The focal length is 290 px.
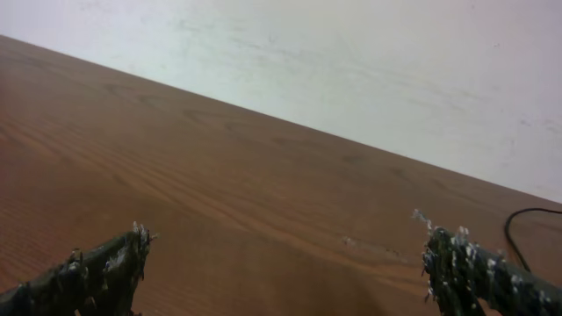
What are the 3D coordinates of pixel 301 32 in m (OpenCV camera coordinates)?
(0.046, -0.241, 0.554)

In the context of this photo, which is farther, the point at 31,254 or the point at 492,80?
the point at 492,80

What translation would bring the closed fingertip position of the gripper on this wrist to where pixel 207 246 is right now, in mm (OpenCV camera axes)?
(-76, 62, 213)

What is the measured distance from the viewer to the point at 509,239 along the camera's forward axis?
421mm

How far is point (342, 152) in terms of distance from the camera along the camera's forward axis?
1.847 feet

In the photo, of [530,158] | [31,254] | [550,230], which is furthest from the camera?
[530,158]

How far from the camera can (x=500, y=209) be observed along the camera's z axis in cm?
49.0

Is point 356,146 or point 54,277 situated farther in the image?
point 356,146

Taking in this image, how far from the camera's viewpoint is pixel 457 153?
568 mm

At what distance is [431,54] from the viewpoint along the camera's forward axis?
20.01 inches

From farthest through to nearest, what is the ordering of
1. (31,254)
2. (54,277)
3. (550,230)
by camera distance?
(550,230), (31,254), (54,277)

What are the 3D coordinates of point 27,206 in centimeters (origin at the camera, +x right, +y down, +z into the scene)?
(-27.3, 5.5, 30.7)

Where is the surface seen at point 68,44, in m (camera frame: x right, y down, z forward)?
(-0.538, -0.289, 0.725)

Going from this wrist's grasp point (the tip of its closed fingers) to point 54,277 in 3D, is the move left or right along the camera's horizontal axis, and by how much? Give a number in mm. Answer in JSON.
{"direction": "left", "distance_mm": 51}

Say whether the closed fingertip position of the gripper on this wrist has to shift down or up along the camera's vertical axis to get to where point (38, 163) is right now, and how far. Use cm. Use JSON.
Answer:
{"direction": "up", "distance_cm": 2.6}

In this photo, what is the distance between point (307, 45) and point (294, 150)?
0.697ft

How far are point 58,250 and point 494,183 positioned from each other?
713 millimetres

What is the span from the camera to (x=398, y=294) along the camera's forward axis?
0.300 metres

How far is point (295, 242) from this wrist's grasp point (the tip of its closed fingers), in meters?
0.251

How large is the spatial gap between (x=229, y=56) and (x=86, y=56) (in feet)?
1.325

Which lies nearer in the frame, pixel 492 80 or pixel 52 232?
pixel 52 232

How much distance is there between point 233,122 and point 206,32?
0.677 feet

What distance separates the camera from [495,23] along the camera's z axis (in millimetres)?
464

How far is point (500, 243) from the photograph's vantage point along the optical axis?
0.407 meters

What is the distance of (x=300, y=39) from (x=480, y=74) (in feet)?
1.085

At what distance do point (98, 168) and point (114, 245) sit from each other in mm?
359

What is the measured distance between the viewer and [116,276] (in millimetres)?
79
